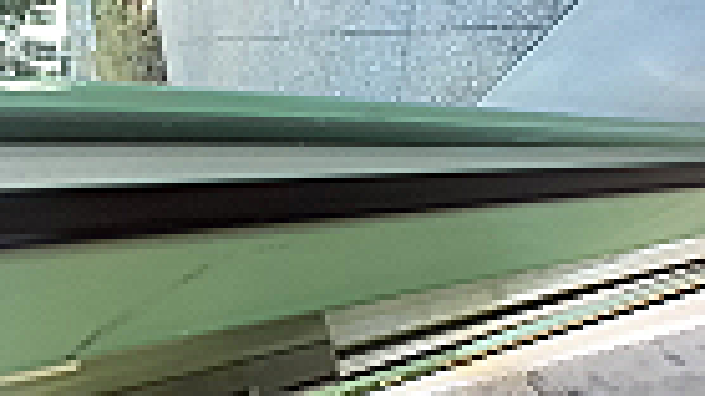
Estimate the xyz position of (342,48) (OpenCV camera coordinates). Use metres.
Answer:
(-0.037, -0.539, 1.645)

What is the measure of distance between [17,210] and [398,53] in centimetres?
141.9

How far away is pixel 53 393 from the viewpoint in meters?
0.194

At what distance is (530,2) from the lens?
43.40 inches

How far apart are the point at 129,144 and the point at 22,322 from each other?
7.6 cm

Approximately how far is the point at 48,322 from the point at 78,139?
71 mm

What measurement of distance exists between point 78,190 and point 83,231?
0.044 feet

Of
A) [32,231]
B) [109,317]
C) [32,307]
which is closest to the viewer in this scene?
[32,231]

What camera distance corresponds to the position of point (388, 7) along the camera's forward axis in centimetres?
144.2

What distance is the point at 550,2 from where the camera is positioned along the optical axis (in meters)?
1.064

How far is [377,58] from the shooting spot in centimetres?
152.3

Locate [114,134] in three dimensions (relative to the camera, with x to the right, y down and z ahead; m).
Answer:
(-0.084, -0.022, 0.159)

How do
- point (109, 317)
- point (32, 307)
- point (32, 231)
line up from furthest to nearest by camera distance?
point (109, 317) > point (32, 307) > point (32, 231)

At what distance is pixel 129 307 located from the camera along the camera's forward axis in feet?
0.601

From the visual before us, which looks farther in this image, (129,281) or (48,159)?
(129,281)

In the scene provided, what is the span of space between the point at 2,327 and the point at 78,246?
0.049 meters

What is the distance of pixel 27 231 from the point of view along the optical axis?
0.454 feet

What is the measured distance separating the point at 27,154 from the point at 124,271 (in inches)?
1.97

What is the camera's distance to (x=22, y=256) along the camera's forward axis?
141mm

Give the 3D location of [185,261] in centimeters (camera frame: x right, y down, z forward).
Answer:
(-6.3, 2.4, 17.1)

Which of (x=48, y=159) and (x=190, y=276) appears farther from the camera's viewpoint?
(x=190, y=276)

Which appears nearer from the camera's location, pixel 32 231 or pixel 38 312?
pixel 32 231

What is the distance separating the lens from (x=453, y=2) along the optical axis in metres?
1.270
